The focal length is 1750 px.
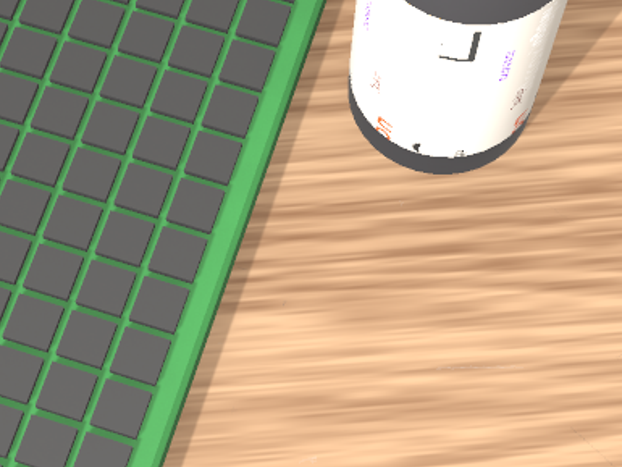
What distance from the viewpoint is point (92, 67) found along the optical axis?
617mm

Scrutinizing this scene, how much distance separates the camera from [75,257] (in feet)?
1.934

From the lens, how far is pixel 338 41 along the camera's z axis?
0.643m

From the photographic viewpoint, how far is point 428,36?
53.5 cm

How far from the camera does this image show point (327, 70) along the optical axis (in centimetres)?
63.8

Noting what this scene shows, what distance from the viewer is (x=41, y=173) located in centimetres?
60.1

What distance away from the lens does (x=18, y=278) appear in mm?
589

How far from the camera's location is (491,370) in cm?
59.7
